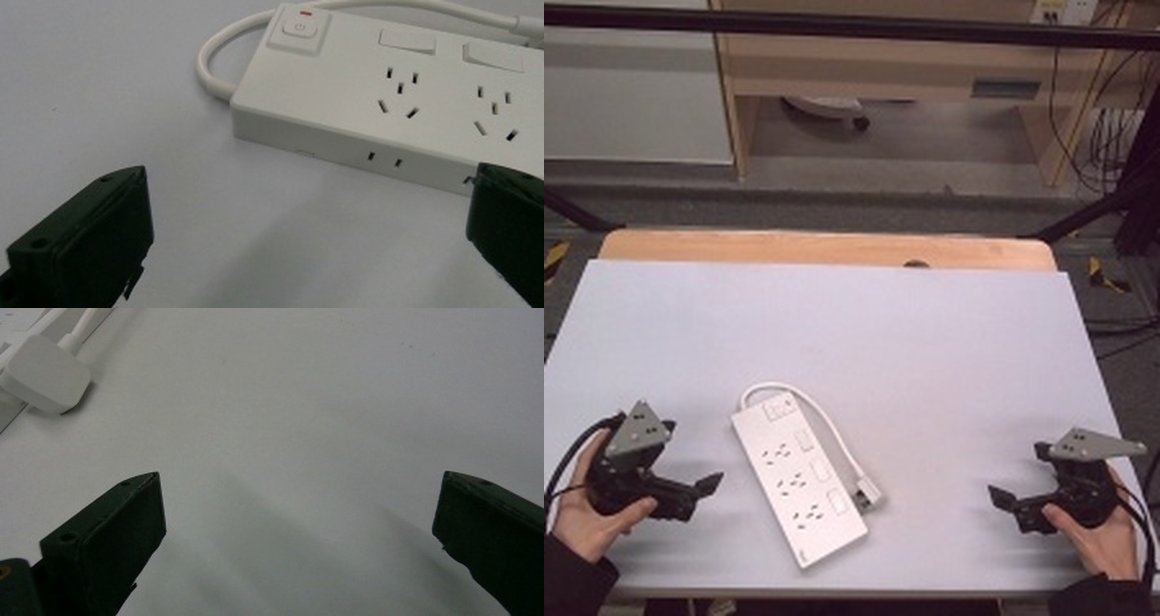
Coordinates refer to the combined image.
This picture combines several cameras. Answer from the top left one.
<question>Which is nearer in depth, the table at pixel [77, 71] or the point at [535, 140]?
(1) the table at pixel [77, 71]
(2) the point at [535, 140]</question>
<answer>(2)</answer>
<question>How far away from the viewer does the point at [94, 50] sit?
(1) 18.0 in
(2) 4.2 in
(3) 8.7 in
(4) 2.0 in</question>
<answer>(3)</answer>
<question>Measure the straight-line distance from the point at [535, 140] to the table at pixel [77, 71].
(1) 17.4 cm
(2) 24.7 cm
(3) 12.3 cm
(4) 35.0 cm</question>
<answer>(2)</answer>
